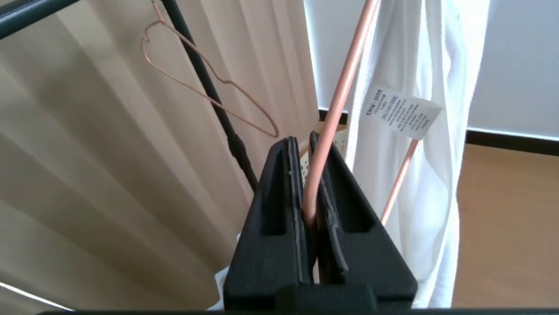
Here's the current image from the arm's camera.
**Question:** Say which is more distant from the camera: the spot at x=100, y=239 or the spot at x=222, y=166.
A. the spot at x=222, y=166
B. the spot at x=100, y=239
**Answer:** A.

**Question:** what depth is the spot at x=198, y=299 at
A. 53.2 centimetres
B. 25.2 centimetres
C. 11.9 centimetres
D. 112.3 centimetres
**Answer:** D.

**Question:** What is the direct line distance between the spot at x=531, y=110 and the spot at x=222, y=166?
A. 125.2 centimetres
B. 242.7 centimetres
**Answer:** A.

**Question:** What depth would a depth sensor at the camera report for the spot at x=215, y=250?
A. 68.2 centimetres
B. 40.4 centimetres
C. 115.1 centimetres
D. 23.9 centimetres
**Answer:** C.

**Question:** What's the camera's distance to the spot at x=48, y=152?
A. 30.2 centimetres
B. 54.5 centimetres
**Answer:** B.

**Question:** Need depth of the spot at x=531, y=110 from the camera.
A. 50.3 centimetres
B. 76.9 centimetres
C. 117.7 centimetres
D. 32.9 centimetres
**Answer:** C.

